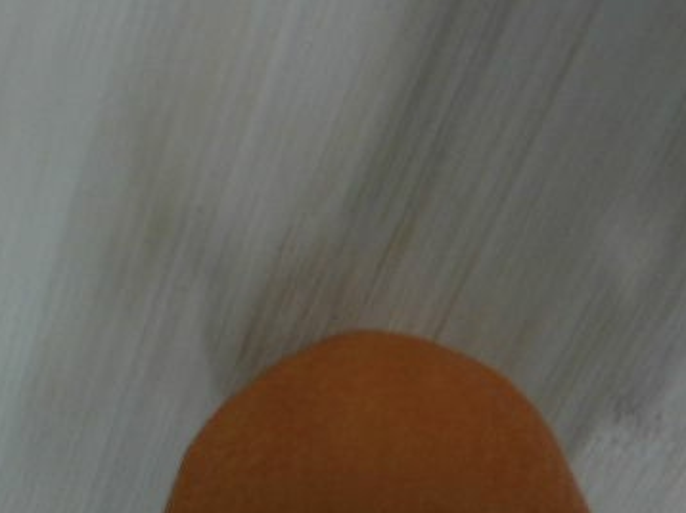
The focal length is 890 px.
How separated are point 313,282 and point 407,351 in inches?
0.99

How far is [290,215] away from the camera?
161 mm

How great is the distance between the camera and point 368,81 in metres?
0.15

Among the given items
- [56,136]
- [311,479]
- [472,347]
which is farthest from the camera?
[472,347]

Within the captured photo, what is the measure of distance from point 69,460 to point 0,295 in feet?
0.13

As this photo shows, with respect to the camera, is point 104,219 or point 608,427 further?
point 608,427

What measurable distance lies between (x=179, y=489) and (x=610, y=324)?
89mm

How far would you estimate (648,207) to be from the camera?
0.548ft

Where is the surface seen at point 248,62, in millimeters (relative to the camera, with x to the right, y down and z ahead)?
(-16, -33, 149)

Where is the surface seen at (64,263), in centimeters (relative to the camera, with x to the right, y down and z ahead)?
(-5.1, 0.1, 16.1)

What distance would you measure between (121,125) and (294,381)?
0.174 ft

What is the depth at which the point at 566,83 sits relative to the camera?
0.16 metres

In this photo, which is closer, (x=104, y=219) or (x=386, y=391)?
(x=386, y=391)

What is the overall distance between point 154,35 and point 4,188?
3.8cm

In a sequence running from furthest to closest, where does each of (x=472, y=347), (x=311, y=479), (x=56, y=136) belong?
(x=472, y=347) > (x=56, y=136) > (x=311, y=479)

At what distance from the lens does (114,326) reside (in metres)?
0.17

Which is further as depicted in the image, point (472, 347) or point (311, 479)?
point (472, 347)

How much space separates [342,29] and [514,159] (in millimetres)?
39

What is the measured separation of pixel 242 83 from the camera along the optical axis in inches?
5.93

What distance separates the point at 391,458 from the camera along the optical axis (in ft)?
0.41

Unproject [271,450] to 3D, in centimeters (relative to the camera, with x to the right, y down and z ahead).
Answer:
(-1.1, 2.9, 13.4)

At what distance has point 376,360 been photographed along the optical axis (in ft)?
0.48

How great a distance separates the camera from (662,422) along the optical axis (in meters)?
0.19
